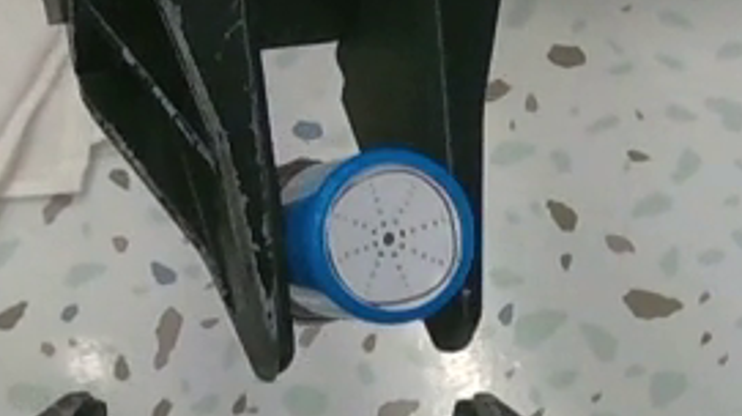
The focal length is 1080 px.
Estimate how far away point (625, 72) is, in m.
0.533
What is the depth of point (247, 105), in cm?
17.2
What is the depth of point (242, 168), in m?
0.175
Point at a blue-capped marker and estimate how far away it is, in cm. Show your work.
Position in the image: (384, 234)
Edge pixels: (289, 244), (475, 228)
Size in pixels = sqrt((475 - 289)**2 + (244 - 228)**2) = 187 px
Actual size ~ 2.9 cm
Distance from the camera = focal length * actual size / size in pixels = 1080 * 2.9 / 187 = 16.7 cm
